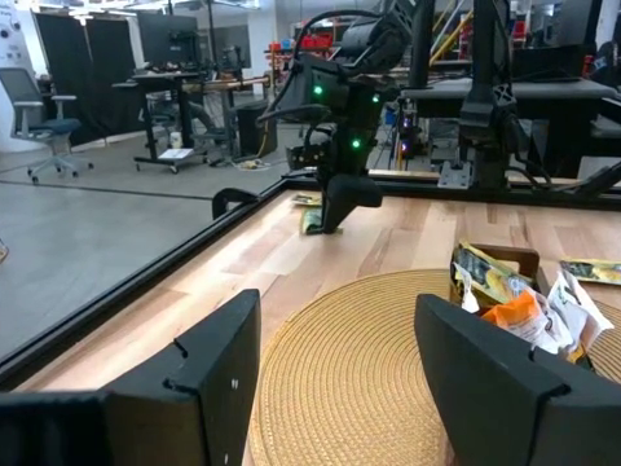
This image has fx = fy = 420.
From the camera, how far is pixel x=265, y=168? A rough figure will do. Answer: 3.7 m
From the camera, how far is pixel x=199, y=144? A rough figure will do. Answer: 4.3 m
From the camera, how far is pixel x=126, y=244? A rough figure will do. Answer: 2.4 m
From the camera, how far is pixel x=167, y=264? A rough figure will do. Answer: 0.5 m
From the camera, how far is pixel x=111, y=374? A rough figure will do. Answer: 0.3 m
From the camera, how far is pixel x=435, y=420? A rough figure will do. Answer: 0.3 m
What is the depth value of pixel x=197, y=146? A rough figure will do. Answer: 4.3 m
